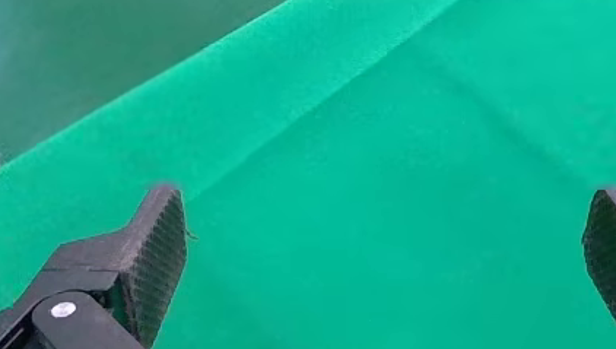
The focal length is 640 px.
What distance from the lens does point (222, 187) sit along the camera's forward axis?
1.545ft

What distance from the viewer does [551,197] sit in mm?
493

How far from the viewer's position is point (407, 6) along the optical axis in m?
0.559

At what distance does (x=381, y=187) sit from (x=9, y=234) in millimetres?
266

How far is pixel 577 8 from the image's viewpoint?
576 mm

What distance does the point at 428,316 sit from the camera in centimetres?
44.7

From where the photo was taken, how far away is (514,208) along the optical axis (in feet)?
1.593

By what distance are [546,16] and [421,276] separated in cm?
28.3

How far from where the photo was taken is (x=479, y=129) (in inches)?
20.29

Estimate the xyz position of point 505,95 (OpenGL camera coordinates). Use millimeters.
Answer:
(169, 67, -532)

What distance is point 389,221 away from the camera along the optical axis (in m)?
0.474

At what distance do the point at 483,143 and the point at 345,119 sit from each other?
115 mm

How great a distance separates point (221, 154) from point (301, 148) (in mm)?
61

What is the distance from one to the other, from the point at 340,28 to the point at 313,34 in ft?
0.084

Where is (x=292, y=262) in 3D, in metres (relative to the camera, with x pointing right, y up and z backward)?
(-0.010, -0.062, -0.453)

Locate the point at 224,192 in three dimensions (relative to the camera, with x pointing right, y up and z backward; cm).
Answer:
(-6.0, -1.3, -47.0)

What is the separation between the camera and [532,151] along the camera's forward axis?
1.675 ft

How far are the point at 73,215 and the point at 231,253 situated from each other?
0.115 m
